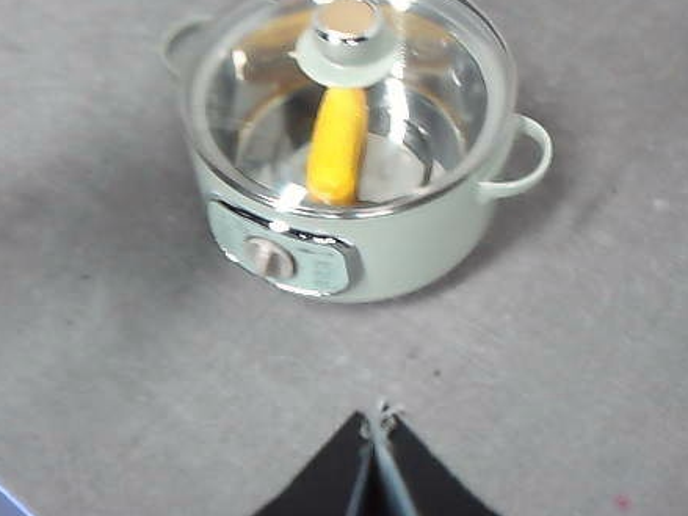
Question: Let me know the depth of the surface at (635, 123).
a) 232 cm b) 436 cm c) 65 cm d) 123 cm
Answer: c) 65 cm

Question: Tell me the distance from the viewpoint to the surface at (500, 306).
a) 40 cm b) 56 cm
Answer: b) 56 cm

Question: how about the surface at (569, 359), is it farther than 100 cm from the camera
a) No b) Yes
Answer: a) No

